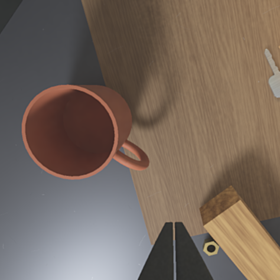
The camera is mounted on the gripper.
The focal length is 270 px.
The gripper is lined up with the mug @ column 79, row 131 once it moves 11.6 cm to the left and 1.3 cm up.
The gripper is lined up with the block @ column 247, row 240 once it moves 8.9 cm to the right and 11.1 cm down.
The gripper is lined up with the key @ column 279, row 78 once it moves 13.0 cm to the right and 7.7 cm up.
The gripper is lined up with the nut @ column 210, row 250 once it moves 5.3 cm to the right and 15.3 cm down.
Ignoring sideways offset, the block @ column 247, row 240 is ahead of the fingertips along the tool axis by 16.0 cm.
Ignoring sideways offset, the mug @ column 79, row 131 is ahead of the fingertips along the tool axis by 20.6 cm.
